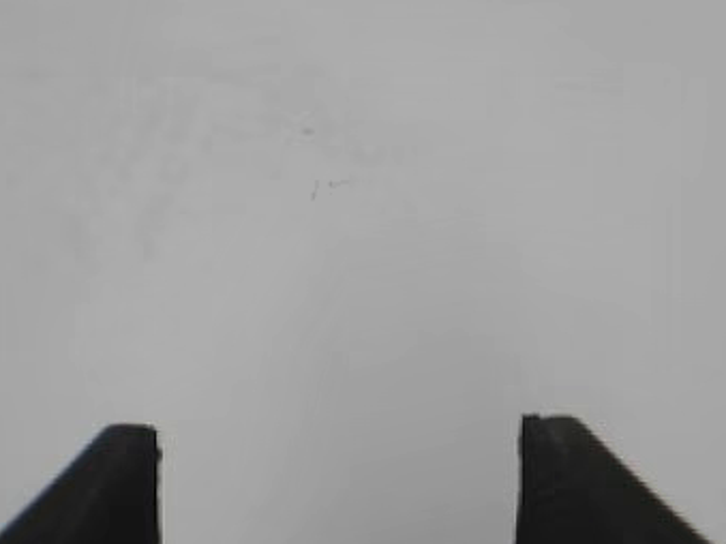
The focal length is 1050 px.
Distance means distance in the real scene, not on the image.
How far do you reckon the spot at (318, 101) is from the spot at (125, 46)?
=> 0.097 metres
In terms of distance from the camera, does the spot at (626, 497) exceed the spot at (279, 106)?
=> Nope
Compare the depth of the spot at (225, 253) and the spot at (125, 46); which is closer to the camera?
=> The spot at (225, 253)
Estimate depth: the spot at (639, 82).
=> 0.517 metres
